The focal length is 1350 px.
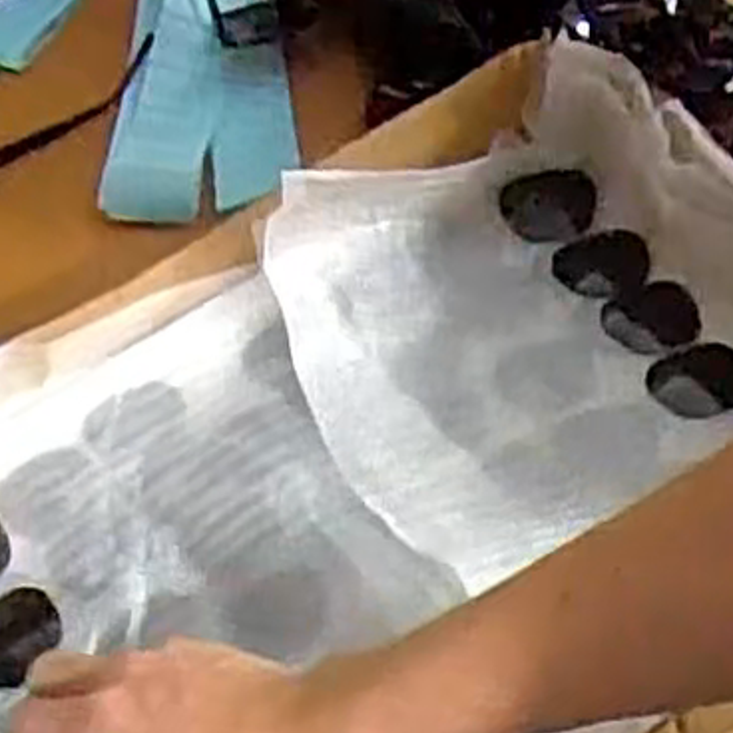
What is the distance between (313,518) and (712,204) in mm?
239

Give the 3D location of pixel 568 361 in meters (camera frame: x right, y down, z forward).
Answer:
(0.101, -0.002, 0.675)

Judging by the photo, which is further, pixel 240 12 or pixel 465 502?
pixel 240 12

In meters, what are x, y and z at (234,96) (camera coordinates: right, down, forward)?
(-0.079, -0.159, 0.823)

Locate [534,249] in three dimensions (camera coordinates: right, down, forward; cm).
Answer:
(8.9, -6.1, 71.8)

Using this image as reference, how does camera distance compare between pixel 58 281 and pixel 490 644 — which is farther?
pixel 58 281

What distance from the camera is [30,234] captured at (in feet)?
2.679

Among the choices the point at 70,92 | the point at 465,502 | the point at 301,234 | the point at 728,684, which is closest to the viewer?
the point at 728,684

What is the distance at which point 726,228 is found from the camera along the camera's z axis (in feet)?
2.117

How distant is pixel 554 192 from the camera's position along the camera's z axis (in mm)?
734

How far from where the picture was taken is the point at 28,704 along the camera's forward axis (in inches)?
20.33

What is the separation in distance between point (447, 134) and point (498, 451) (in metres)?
0.178

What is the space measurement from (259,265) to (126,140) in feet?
0.551

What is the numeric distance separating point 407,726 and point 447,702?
1.7cm

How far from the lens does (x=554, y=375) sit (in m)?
0.668

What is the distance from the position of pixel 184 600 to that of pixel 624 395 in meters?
0.236

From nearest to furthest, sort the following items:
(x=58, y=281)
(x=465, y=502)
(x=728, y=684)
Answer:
(x=728, y=684) < (x=465, y=502) < (x=58, y=281)

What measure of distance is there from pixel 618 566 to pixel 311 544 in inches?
8.36

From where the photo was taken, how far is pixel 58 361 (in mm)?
646

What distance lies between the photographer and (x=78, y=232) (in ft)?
2.633

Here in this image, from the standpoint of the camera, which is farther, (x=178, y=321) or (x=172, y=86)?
(x=172, y=86)

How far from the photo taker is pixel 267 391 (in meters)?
0.669

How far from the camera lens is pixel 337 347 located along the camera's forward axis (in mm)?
652
